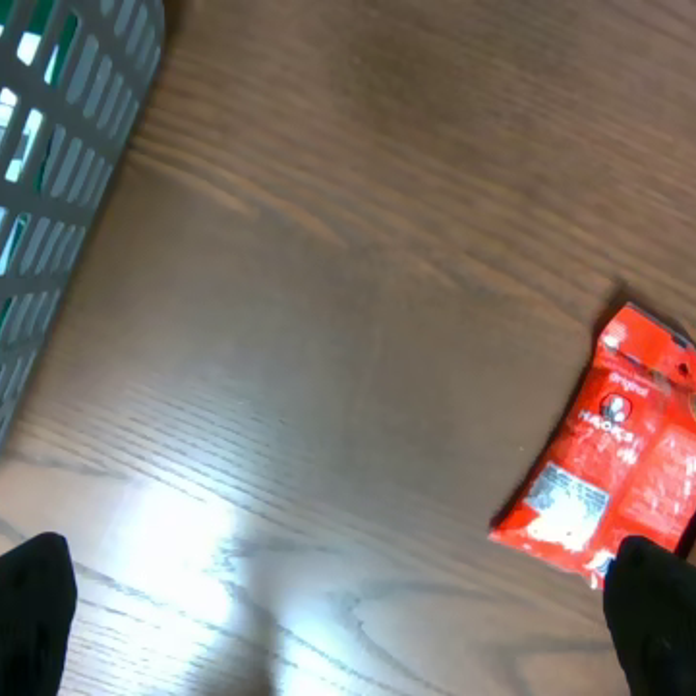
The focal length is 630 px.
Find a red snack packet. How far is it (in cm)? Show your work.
Position in the image: (664, 408)
Edge pixels: (571, 571), (693, 347)
Span in pixels = √((693 - 571)² + (571 - 347)²) = 255 px
Actual span ≈ 16.0 cm
Distance = focal length · actual span / span in pixels = 630 · 16.0 / 255 = 39.5 cm
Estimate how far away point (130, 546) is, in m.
0.40
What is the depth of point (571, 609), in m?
0.42
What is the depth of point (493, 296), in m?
0.40
